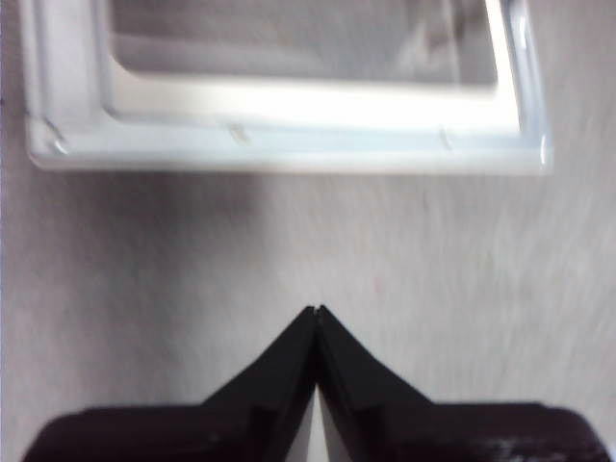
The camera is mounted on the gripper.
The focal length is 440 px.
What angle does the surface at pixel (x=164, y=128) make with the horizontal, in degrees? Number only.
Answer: 7
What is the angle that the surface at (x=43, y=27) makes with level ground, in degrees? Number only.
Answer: 21
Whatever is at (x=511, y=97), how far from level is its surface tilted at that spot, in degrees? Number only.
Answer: 27
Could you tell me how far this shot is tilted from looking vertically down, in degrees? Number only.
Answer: 22
